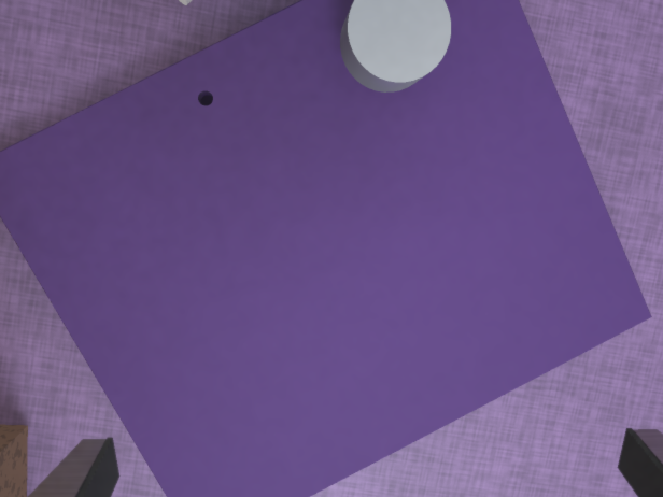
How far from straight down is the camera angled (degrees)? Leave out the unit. 9
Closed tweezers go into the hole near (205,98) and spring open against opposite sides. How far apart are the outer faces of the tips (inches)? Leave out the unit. 0.2
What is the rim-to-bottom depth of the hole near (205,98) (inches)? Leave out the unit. 0.4
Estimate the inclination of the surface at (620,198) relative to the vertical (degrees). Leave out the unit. 90
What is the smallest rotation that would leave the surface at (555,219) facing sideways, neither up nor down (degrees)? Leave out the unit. 90
